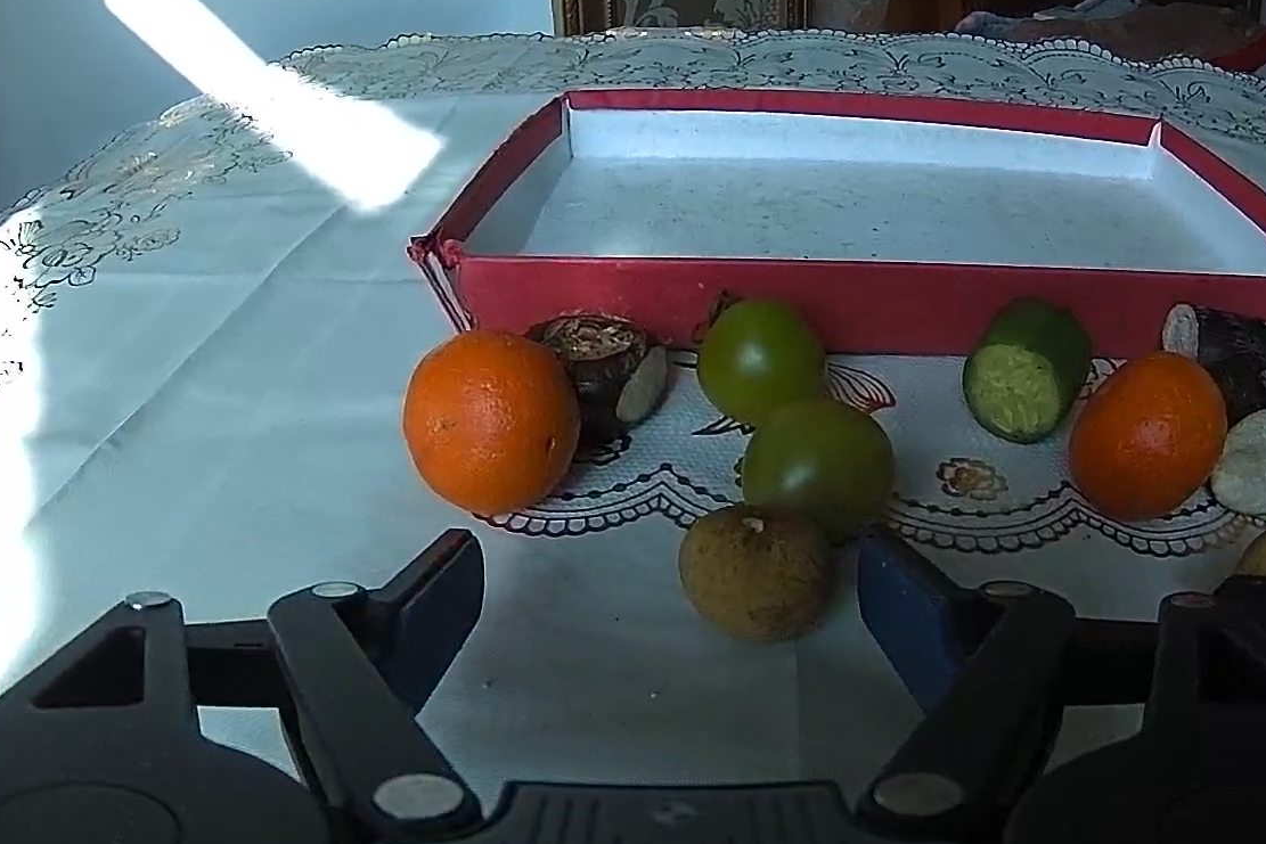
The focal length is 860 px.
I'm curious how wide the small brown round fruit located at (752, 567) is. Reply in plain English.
Roughly 3.0cm.
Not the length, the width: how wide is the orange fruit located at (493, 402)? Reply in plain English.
Around 4.1cm across.
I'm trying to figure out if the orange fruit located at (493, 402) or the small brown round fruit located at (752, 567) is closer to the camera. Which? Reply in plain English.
The small brown round fruit, I think.
